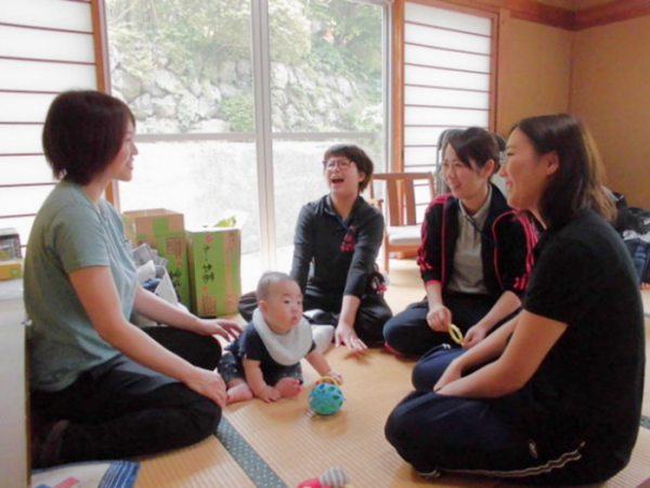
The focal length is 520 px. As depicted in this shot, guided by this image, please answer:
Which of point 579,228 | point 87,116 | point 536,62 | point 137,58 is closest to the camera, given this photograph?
point 579,228

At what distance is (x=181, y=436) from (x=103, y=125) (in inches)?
35.6

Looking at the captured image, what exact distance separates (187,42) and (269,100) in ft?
2.00

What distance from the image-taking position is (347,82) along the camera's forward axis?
396 cm

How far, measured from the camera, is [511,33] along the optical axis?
4645 millimetres

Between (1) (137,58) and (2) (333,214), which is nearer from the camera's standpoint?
(2) (333,214)

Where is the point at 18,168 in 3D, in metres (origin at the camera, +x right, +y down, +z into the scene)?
(-1.61, -0.40, 2.72)

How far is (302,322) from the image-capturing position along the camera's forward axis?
1944 millimetres

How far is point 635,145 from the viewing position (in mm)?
4805

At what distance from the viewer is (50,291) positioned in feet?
4.52

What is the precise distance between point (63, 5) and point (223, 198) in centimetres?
145

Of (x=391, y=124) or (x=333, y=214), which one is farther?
(x=391, y=124)

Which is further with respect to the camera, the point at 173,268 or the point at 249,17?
the point at 249,17

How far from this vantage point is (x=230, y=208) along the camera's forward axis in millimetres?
3607

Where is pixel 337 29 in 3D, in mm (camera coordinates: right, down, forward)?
(92, -1583, 3822)

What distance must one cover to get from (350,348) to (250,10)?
2.31 meters

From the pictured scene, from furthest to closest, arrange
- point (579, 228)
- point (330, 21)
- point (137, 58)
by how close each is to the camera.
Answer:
1. point (330, 21)
2. point (137, 58)
3. point (579, 228)

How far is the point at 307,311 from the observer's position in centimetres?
252

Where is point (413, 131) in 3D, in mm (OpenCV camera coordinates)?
(724, -919, 4234)

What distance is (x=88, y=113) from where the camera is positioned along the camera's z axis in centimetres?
138

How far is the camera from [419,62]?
13.6ft

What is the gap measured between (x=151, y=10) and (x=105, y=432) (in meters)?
2.53

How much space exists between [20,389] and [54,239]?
378mm
